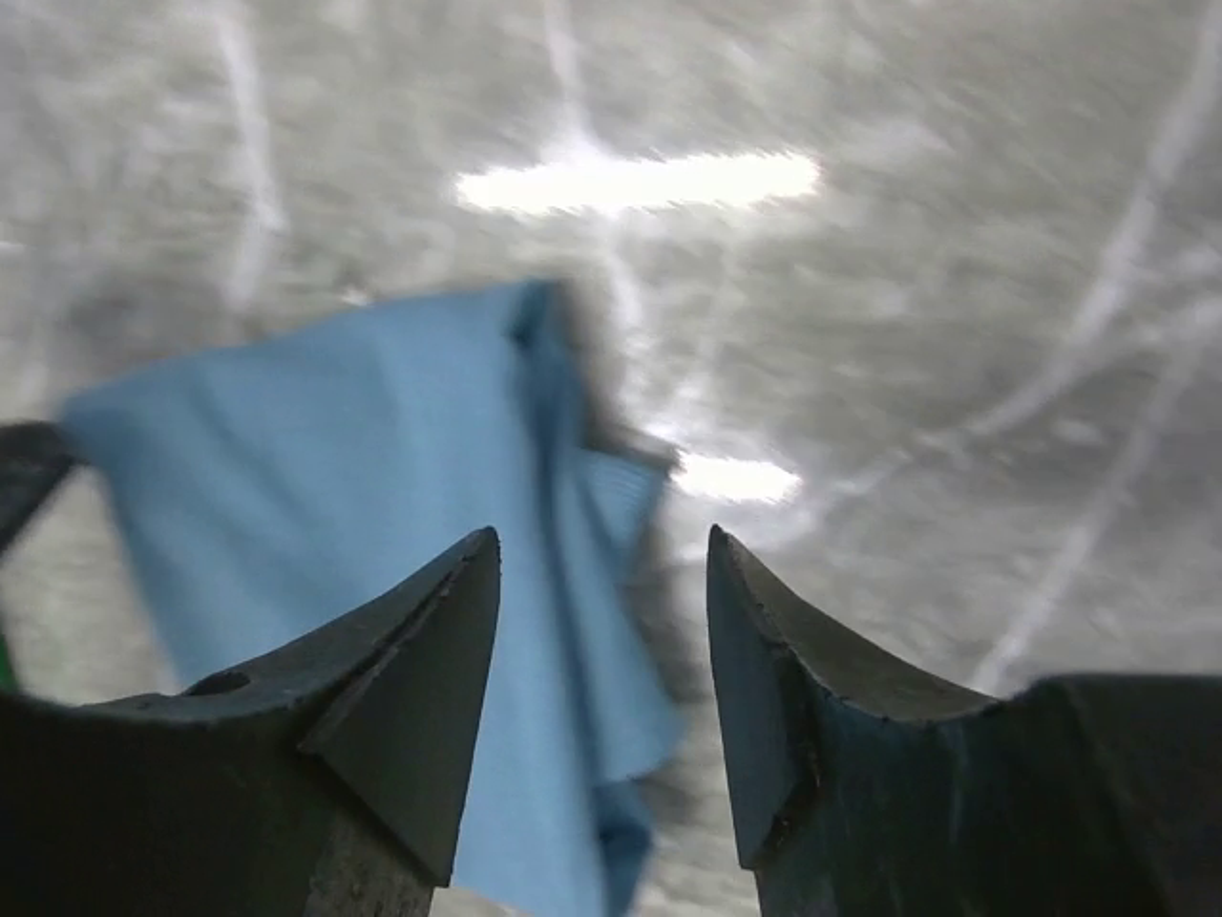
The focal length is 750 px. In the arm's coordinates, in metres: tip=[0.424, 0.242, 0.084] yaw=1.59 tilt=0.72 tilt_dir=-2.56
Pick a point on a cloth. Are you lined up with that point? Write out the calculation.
Cloth: at (287, 472)
Spot straight below the gripper: (706, 464)
Offset right in the picture ≈ -0.128 m
Offset up in the picture ≈ -0.013 m
Picture right, in the arm's axes = (cos(yaw), sin(yaw)) = (cos(1.59), sin(1.59)) = (-0.019, 1.000)
Picture up, in the arm's axes = (-sin(yaw), cos(yaw)) = (-1.000, -0.019)
Move = offset right × picture right + offset up × picture up = -0.128 × (-0.019, 1.000) + (-0.013) × (-1.000, -0.019) = (0.015, -0.128) m
New position = tip + move = (0.424, 0.242) + (0.015, -0.128) = (0.439, 0.114) m
Length of the move = √(0.015² + (-0.128)²) = 0.129 m
Lined up (within 0.02 m)? 0.129 ≥ 0.02, so no
